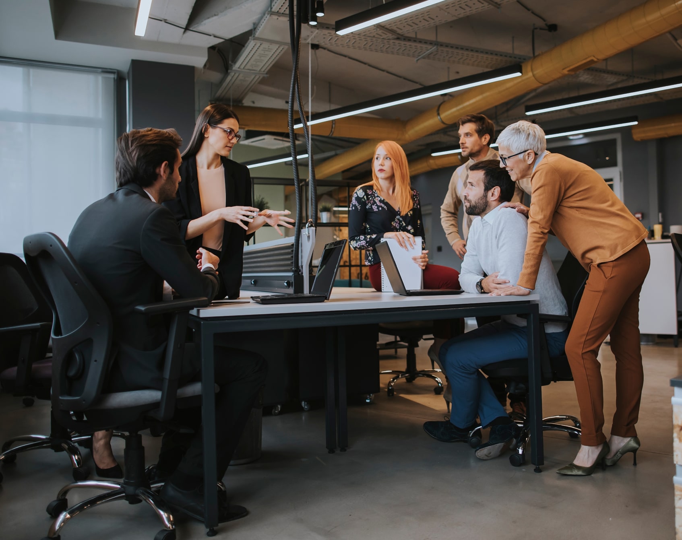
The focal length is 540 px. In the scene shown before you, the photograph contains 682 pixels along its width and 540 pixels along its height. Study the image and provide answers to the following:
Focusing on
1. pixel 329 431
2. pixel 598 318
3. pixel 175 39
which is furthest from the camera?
pixel 175 39

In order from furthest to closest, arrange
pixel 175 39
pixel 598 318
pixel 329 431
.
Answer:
1. pixel 175 39
2. pixel 329 431
3. pixel 598 318

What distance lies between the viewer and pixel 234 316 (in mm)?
1729

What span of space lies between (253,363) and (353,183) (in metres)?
5.62

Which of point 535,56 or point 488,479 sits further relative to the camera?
point 535,56

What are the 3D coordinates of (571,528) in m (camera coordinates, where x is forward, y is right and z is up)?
(1.72, 0.74, -0.83)

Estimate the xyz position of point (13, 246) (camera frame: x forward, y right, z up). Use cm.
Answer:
(555, -338, 24)

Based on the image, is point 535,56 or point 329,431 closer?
point 329,431

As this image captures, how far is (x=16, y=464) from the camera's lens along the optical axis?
2.48 meters

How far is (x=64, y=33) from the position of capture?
206 inches

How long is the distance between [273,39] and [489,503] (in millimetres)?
5225

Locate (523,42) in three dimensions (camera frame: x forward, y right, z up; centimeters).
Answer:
(708, 241, 301)

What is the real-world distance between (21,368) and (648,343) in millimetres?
6158

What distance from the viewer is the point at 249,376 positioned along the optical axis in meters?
1.85

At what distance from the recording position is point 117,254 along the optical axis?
1.60m

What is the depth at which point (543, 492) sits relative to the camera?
2.00m

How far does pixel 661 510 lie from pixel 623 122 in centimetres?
712

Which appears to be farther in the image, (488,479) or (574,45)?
(574,45)

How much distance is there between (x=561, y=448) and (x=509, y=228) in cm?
108

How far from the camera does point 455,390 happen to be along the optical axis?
243 cm

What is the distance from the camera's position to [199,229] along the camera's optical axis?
7.27 feet

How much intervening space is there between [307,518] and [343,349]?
88 cm

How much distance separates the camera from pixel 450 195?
3664 mm
